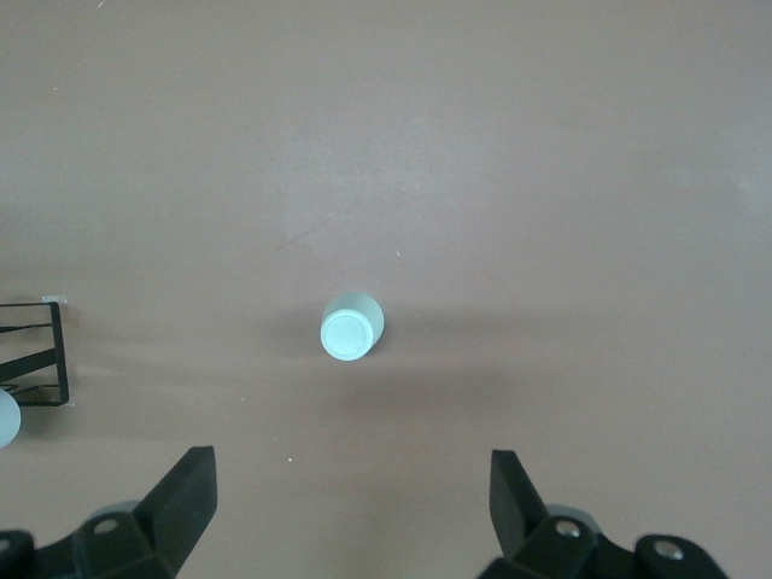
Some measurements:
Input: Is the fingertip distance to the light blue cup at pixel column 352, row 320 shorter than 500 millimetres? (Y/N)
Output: Y.
